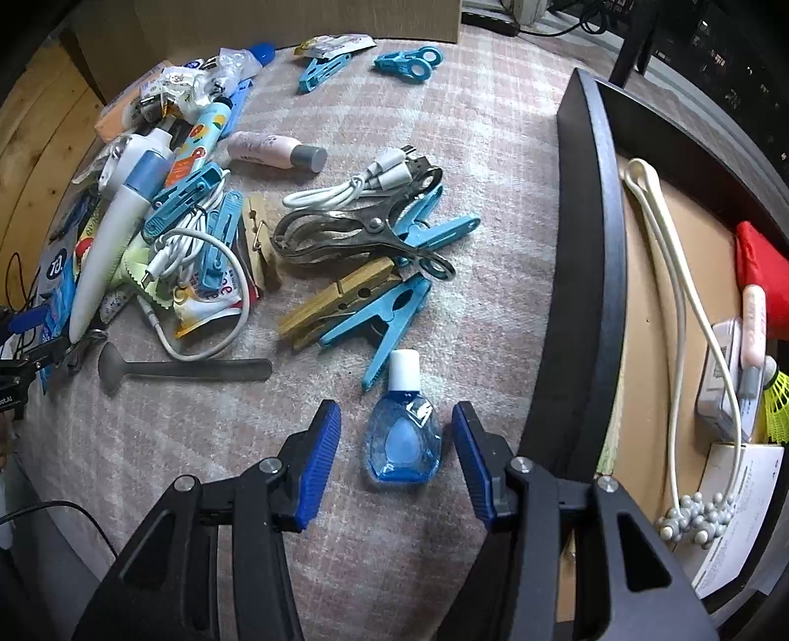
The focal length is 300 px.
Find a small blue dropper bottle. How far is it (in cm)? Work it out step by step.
Position in the image: (404, 435)
Opposite edges: (371, 414), (436, 419)
Span in pixels = √((436 − 371)² + (419 − 414)²) = 65 px
Actual span ≈ 2.6 cm
Depth = focal length × actual span ÷ span in pixels = 300 × 2.6 ÷ 65 = 12.0 cm
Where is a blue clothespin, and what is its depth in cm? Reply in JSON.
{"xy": [417, 286], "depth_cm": 12.4}
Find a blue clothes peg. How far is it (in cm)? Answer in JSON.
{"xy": [414, 72], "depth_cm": 15.3}
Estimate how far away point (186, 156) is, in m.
0.14
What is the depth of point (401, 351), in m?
0.12
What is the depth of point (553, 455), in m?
0.09
